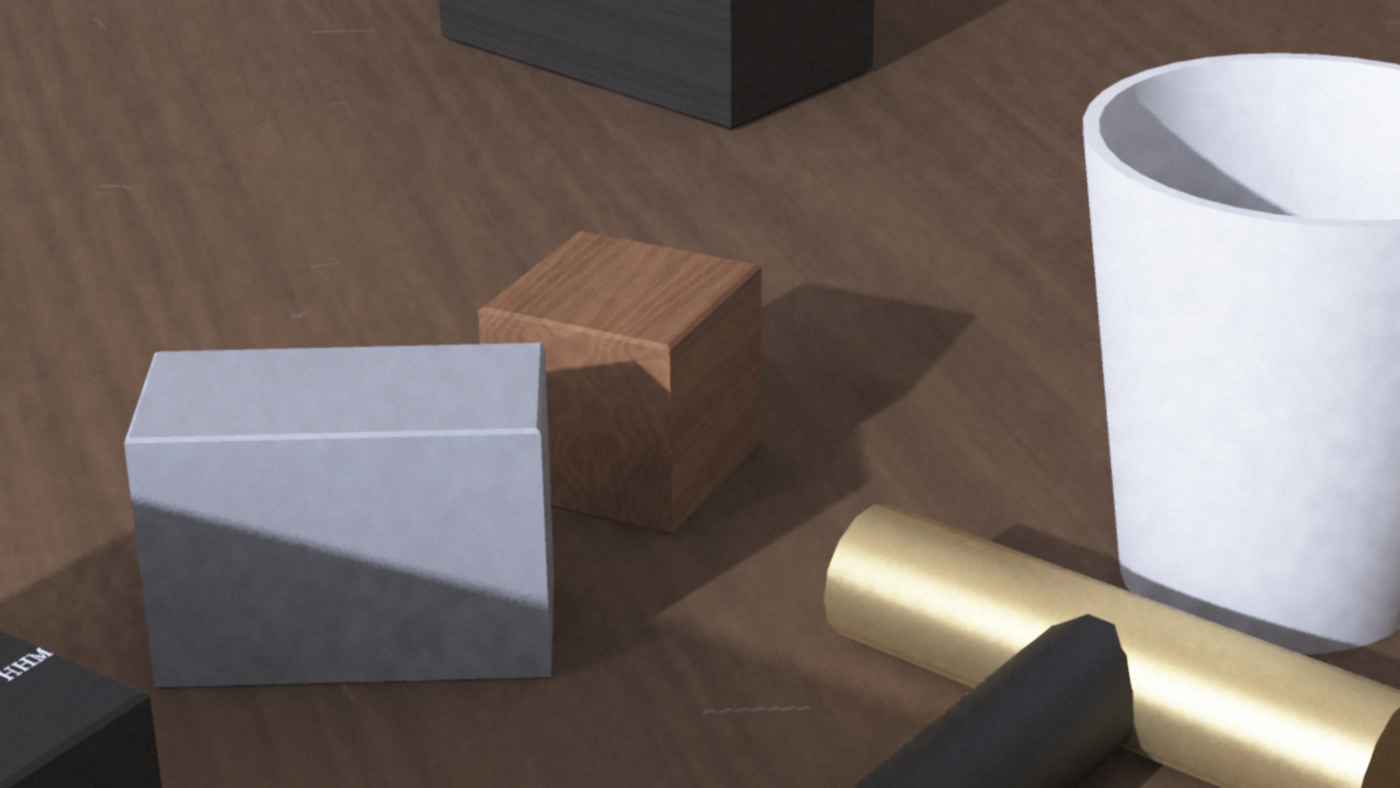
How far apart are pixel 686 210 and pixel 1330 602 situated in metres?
0.252

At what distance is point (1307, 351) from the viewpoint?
0.466m

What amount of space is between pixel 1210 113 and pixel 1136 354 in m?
0.064

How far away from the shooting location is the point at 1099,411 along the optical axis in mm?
596

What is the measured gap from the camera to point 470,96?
0.777 m

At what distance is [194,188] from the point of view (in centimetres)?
71.7

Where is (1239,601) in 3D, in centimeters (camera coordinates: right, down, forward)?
(10.3, 4.0, 50.2)

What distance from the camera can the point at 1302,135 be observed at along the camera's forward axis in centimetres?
52.9

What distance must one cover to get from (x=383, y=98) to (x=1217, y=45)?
0.841ft

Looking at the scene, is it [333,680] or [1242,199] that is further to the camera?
[1242,199]

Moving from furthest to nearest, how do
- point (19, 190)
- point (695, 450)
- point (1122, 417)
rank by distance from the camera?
point (19, 190) → point (695, 450) → point (1122, 417)

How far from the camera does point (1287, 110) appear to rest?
20.79 inches

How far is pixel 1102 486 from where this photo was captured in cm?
56.5

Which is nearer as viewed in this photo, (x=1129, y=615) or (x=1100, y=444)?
(x=1129, y=615)

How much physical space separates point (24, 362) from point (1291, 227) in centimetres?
31.4

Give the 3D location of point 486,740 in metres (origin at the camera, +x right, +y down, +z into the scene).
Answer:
(-0.039, 0.064, 0.483)

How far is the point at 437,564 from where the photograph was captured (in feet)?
1.601

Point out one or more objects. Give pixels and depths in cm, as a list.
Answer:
- cup [1254,340]: 46.8 cm
